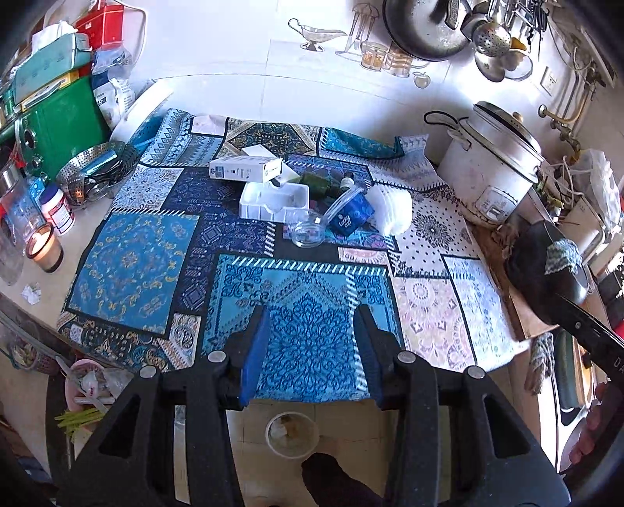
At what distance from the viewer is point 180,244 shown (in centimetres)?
30.9

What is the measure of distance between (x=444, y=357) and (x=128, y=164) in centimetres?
62.0

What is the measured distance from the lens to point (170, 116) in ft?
1.440

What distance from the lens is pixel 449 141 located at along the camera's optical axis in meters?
0.553

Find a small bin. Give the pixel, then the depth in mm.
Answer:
(293, 435), 679 mm

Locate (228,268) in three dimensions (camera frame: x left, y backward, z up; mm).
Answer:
(111, -304, -21)

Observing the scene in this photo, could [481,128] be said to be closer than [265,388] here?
No

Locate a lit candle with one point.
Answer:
(43,250)

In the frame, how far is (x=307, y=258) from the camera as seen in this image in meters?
0.339

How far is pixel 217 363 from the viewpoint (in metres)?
0.073

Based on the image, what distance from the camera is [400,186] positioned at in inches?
20.74

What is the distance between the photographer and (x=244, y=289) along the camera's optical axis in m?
0.290

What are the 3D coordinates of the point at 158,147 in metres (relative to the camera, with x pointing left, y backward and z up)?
(0.341, -0.412, 0.231)

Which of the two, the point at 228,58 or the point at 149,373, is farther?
the point at 228,58

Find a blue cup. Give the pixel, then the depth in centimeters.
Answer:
[351,215], 34.2 centimeters

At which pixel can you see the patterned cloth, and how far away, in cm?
(133, 269), 26.6 cm

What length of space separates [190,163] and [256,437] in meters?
0.939

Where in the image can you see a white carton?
(244,169)

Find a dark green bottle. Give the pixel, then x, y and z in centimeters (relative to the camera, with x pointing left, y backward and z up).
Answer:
(326,183), at (-2.4, -40.4, 11.8)

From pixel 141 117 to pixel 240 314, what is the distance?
429mm

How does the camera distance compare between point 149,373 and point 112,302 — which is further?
point 112,302

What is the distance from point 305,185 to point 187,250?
22.5 centimetres

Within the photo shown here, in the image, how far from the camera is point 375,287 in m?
0.329
